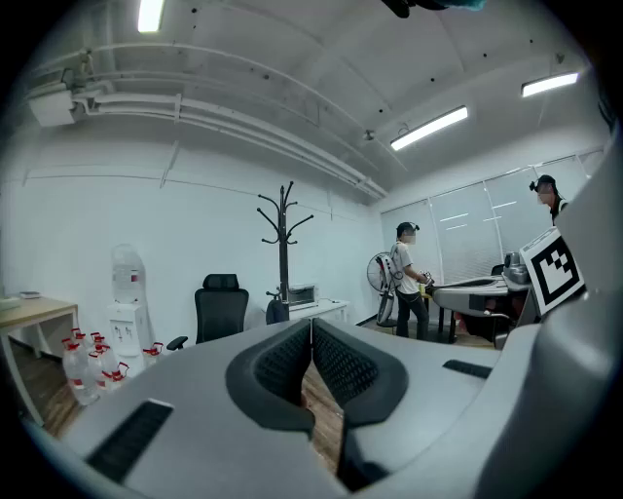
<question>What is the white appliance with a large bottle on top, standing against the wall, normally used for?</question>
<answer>Dispensing drinking water</answer>
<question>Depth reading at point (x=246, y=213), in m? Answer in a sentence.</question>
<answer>Looking through the camera, point (x=246, y=213) is about 1.79 m away.</answer>
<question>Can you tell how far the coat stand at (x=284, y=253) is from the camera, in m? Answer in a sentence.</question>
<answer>The depth of the coat stand at (x=284, y=253) is 0.93 m.</answer>
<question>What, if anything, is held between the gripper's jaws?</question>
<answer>Nothing</answer>
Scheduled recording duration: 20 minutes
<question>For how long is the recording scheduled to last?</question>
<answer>The recording is scheduled to last 20 minutes.</answer>
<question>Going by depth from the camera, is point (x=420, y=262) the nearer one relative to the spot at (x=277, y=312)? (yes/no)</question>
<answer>no</answer>
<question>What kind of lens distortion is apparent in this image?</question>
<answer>Wide-angle fisheye distortion</answer>
